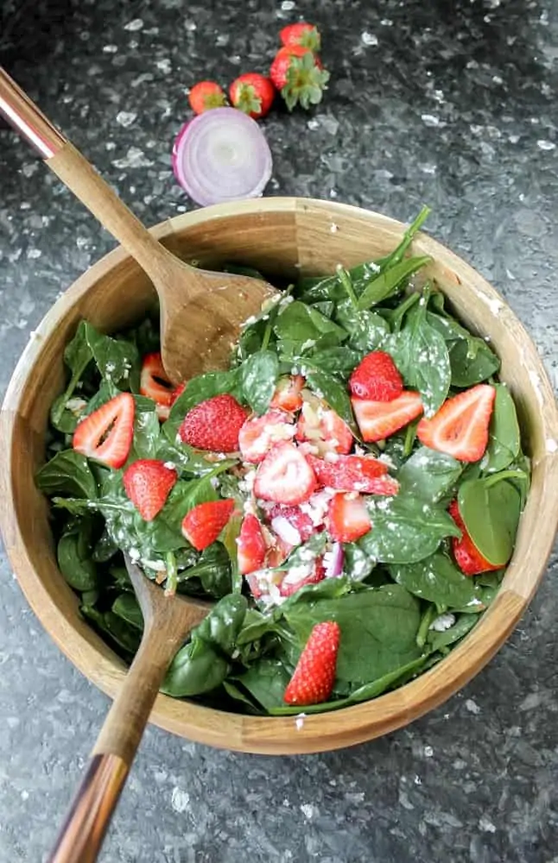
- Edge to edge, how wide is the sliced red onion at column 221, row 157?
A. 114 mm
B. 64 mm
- B. 64 mm
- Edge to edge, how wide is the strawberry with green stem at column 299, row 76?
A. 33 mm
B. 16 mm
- A. 33 mm
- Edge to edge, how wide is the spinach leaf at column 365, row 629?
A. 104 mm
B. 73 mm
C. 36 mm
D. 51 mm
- D. 51 mm
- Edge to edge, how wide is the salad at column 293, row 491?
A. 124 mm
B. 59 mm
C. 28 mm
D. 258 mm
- D. 258 mm
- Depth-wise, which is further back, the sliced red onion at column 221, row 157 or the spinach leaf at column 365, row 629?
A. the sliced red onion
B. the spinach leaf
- A. the sliced red onion
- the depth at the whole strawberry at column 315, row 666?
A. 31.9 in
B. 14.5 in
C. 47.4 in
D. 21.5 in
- A. 31.9 in
